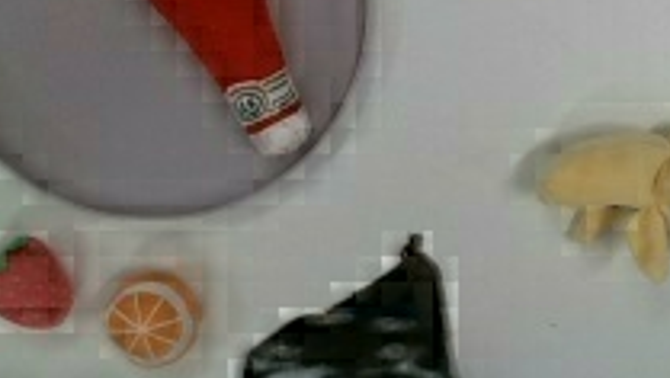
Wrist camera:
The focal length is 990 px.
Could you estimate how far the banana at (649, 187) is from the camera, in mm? 559 millimetres
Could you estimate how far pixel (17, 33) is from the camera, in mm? 548 millimetres
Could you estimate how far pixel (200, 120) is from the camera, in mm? 554 millimetres
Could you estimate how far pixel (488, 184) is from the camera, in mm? 565 millimetres
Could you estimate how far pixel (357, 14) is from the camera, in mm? 562 millimetres
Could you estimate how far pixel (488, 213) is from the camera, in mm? 566 millimetres
